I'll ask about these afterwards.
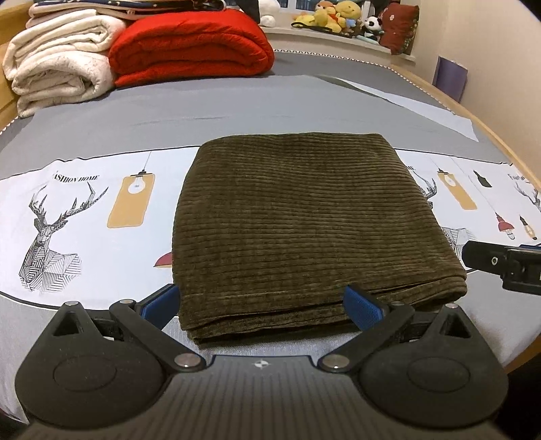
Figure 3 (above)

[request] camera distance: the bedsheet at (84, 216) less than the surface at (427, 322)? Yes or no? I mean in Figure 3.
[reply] No.
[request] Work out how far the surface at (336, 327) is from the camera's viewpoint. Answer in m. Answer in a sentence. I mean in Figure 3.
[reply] I'd estimate 0.244 m.
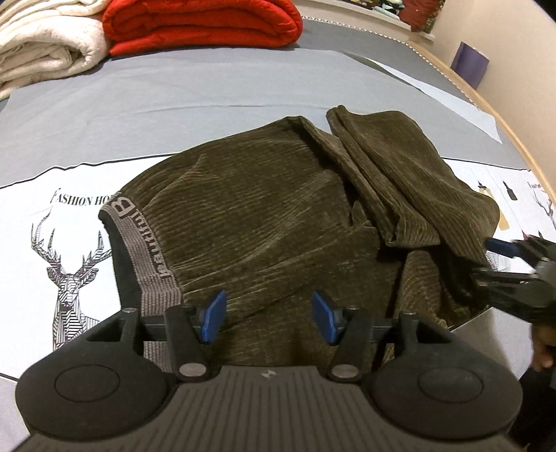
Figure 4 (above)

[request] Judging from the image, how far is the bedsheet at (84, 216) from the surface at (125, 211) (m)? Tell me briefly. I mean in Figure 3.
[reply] Straight line: 0.080 m.
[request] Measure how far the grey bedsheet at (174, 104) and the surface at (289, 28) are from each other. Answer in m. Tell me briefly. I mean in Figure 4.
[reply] Roughly 0.468 m.
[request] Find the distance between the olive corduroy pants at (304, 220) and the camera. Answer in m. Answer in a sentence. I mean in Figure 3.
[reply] I'd estimate 0.277 m.
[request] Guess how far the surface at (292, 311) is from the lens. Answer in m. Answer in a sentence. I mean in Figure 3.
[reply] The depth is 0.218 m.
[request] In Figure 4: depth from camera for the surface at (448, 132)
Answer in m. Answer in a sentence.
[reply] It's roughly 0.588 m from the lens.
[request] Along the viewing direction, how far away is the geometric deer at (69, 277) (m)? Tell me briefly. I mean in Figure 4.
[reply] 0.246 m.
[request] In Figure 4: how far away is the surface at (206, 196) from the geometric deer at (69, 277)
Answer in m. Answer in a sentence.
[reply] I get 0.212 m.
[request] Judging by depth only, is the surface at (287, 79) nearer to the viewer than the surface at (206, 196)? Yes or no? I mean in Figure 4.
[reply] No.
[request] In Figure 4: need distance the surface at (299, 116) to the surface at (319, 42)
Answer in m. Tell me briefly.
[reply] Somewhere around 0.652 m.
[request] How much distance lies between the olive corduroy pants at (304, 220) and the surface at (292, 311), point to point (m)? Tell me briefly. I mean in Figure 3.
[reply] Estimated: 0.104 m.
